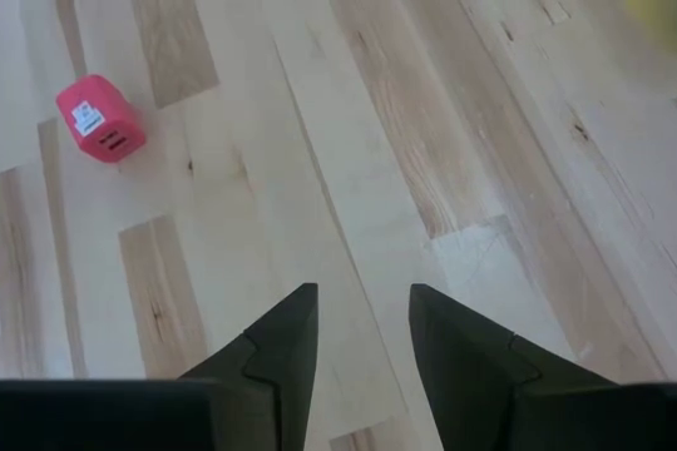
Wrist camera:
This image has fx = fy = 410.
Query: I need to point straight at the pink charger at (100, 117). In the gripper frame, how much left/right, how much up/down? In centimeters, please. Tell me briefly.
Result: You'd move 14.6 cm to the left and 3.3 cm up.
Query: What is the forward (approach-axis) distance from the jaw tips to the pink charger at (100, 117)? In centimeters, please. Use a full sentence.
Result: The remaining forward travel before the fingers are even with the pink charger at (100, 117) is 15.3 cm.
